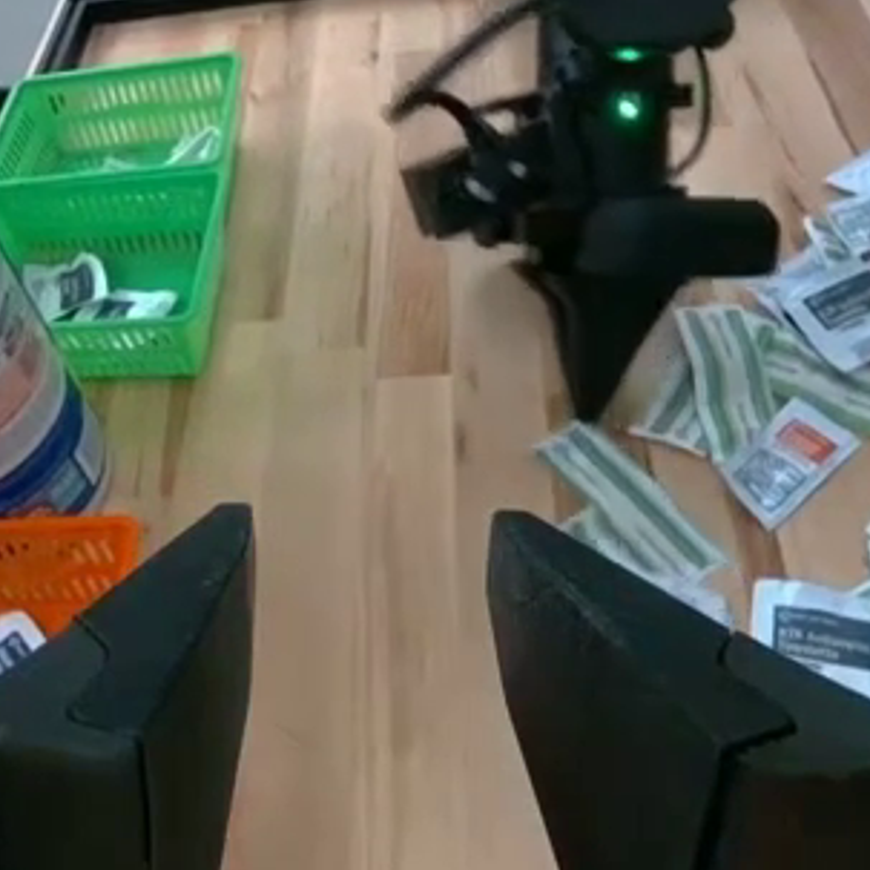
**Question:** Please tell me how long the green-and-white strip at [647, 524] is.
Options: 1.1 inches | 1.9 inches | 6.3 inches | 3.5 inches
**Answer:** 3.5 inches

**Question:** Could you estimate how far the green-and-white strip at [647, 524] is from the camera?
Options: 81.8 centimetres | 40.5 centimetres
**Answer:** 40.5 centimetres

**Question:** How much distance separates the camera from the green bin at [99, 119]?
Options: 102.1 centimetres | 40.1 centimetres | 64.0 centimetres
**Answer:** 64.0 centimetres

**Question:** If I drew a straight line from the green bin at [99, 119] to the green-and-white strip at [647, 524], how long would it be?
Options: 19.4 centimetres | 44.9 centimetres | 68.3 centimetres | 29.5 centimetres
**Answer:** 44.9 centimetres

